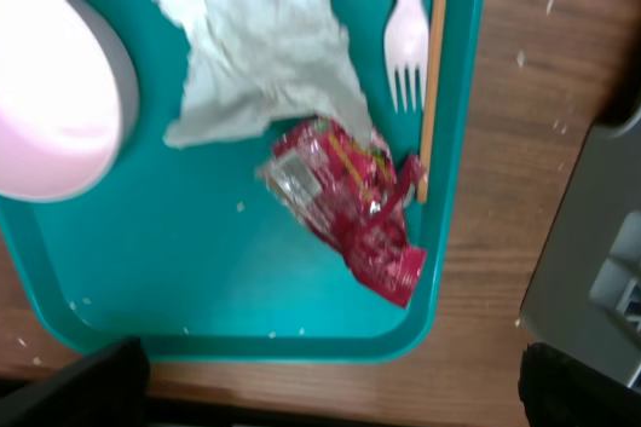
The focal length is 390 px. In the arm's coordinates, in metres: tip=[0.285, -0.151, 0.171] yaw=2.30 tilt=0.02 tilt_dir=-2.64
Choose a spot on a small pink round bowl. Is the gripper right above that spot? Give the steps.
Small pink round bowl: at (41, 80)
Spot straight below the gripper: (332, 166)
Gap right in the picture ≈ -0.174 m
Gap up in the picture ≈ 0.045 m
Picture right, in the arm's axes = (cos(yaw), sin(yaw)) = (cos(2.30), sin(2.30)) = (-0.666, 0.746)
Picture up, in the arm's axes = (-sin(yaw), cos(yaw)) = (-0.746, -0.666)
Move = gap right × picture right + gap up × picture up = -0.174 × (-0.666, 0.746) + 0.045 × (-0.746, -0.666) = (0.082, -0.160) m
New position = tip + move = (0.285, -0.151) + (0.082, -0.160) = (0.367, -0.311) m
Length of the move = √(0.082² + (-0.160)²) = 0.180 m
Lined up (within 0.02 m)? 0.180 ≥ 0.02, so no
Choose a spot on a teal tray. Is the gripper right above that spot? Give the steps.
Teal tray: at (179, 265)
Spot straight below the gripper: (332, 166)
Gap right in the picture ≈ -0.113 m
Gap up in the picture ≈ -0.084 m
Picture right, in the arm's axes = (cos(yaw), sin(yaw)) = (cos(2.30), sin(2.30)) = (-0.666, 0.746)
Picture up, in the arm's axes = (-sin(yaw), cos(yaw)) = (-0.746, -0.666)
Move = gap right × picture right + gap up × picture up = -0.113 × (-0.666, 0.746) + (-0.084) × (-0.746, -0.666) = (0.138, -0.028) m
New position = tip + move = (0.285, -0.151) + (0.138, -0.028) = (0.423, -0.179) m
Length of the move = √(0.138² + (-0.028)²) = 0.141 m
Lined up (within 0.02 m)? 0.141 ≥ 0.02, so no
